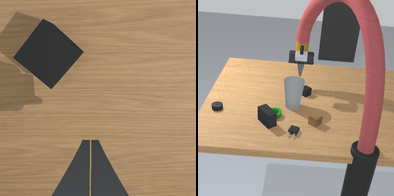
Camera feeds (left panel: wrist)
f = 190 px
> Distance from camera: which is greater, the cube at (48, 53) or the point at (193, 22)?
Probably the point at (193, 22).
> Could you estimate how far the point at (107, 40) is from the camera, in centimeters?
Approximately 15.7 centimeters.
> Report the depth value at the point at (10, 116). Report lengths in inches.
I'd estimate 6.8 inches.
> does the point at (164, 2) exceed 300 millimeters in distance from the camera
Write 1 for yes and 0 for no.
0
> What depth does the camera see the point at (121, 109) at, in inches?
The camera is 6.9 inches from the point at (121, 109).
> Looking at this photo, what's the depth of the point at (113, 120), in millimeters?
Maybe 177 millimeters.
